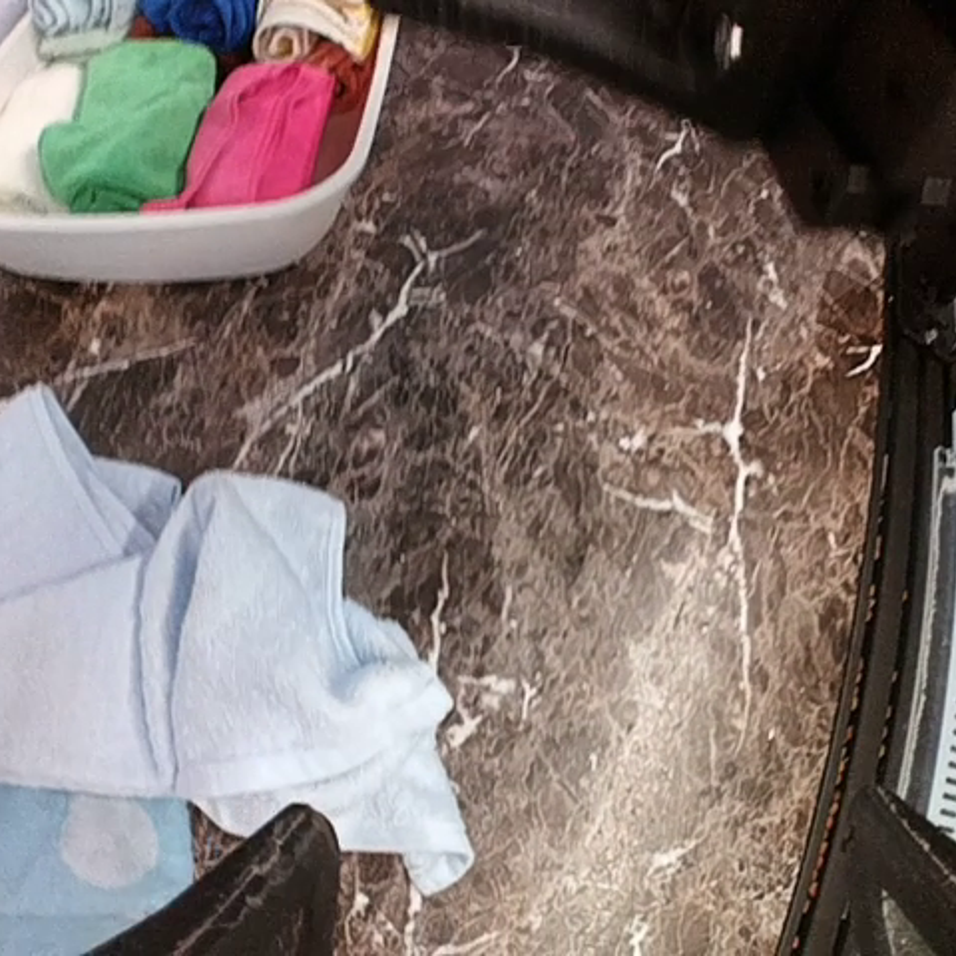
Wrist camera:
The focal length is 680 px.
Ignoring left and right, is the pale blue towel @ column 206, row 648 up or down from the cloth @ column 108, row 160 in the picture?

down

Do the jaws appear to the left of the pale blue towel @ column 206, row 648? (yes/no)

no

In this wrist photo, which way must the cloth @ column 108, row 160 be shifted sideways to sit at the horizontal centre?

right

